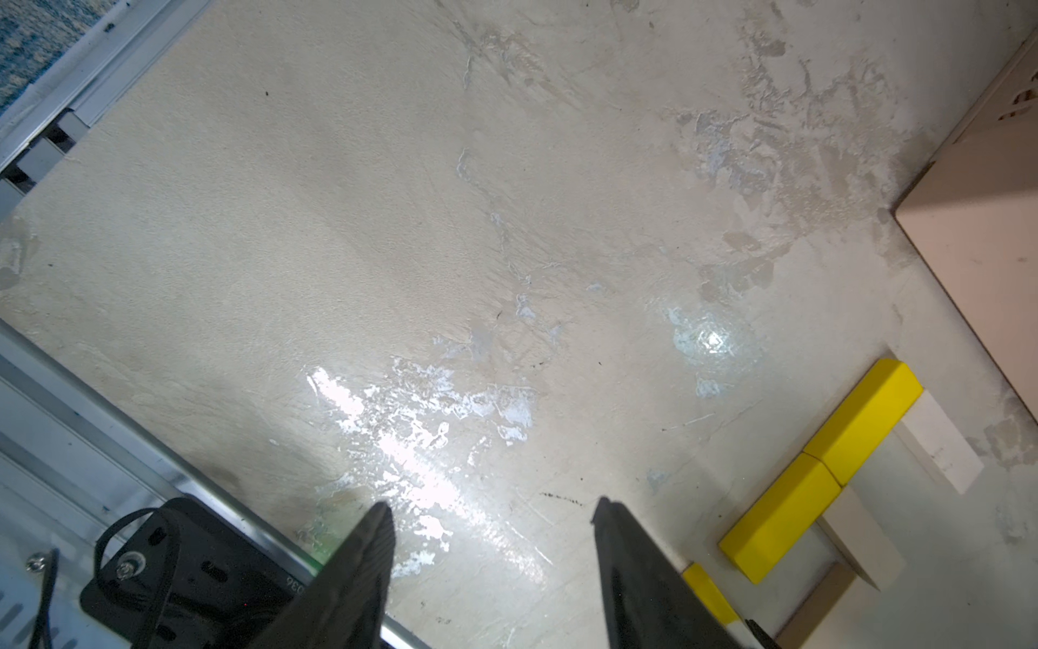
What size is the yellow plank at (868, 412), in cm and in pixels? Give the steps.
Real size ≈ 9.1 cm
Endpoints: (825, 465), (907, 366)
Size in pixels = sqrt((907 - 825)^2 + (465 - 366)^2) = 129 px
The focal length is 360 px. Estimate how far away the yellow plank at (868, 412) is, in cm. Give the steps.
Distance = focal length * real size / size in pixels = 360 * 9.1 / 129 = 25.4 cm
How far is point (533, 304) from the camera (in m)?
0.229
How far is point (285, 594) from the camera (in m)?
0.210
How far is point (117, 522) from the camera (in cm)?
18.2
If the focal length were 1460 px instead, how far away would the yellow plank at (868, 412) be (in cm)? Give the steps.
Distance = focal length * real size / size in pixels = 1460 * 9.1 / 129 = 103.0 cm
